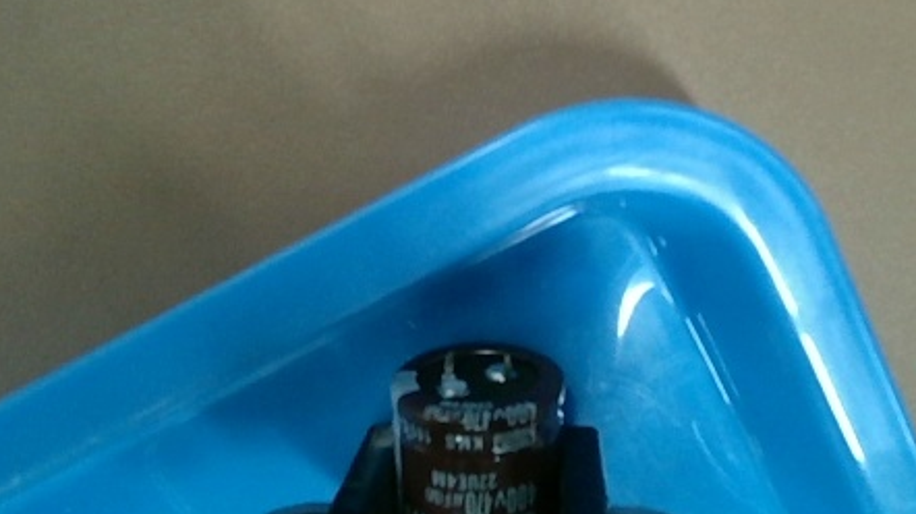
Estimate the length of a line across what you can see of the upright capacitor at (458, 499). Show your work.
Physical size ~ 2.7 cm
Endpoints: (401, 499), (558, 499)
Apparent size = 558 - 401 = 157 px
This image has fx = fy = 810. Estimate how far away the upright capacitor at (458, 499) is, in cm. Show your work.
Depth = focal length * physical size / apparent size = 810 * 2.7 / 157 = 13.9 cm
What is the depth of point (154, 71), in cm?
13.8
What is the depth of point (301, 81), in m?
0.141
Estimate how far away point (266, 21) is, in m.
0.138
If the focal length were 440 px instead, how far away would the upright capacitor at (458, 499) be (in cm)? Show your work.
Depth = focal length * physical size / apparent size = 440 * 2.7 / 157 = 7.6 cm
